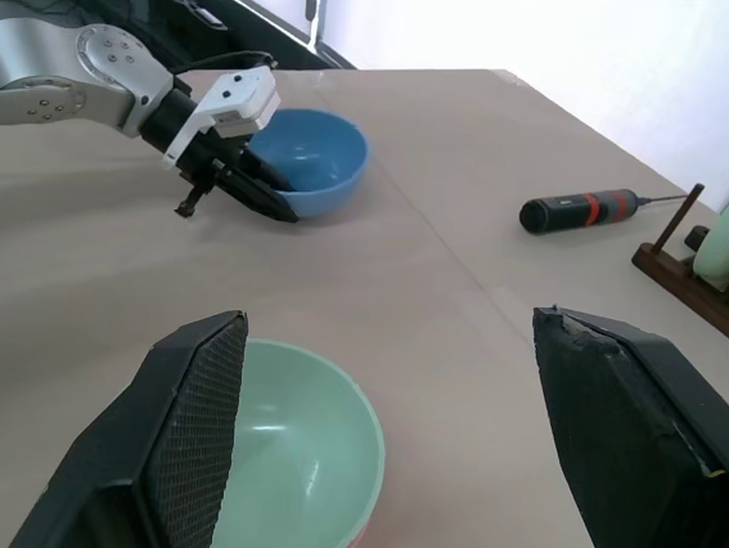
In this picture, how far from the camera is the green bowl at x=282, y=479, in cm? 28.7 centimeters
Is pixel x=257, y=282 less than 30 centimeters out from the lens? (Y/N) N
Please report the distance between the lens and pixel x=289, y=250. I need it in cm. 43.9 centimeters
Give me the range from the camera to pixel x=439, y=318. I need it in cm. 41.3 centimeters
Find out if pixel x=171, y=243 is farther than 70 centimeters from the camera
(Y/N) N
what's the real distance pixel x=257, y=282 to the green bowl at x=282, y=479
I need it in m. 0.164 meters
